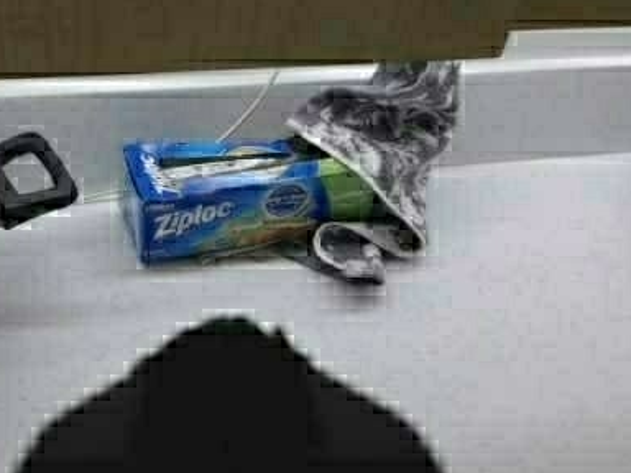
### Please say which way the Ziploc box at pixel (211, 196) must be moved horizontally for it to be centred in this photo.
Right

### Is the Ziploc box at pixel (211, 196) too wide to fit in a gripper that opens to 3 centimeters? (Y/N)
Y

